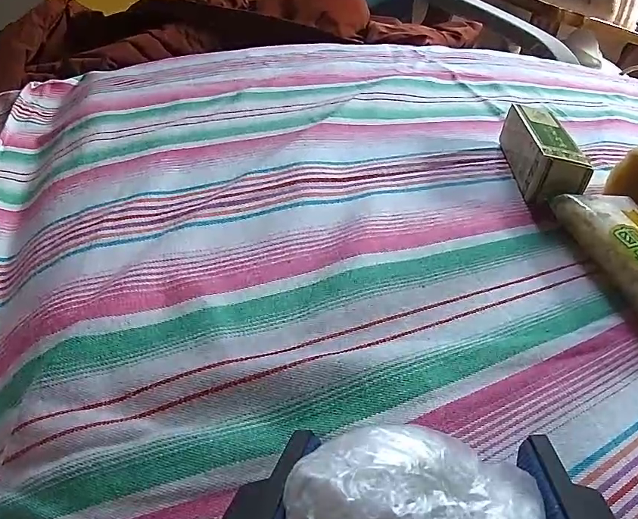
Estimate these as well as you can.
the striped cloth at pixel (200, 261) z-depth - 17.6 centimeters
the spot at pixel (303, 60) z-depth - 35.7 centimeters
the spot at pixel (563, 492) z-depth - 7.7 centimeters
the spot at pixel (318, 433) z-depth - 12.5 centimeters
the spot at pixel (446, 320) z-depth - 16.2 centimeters
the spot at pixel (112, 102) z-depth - 28.6 centimeters
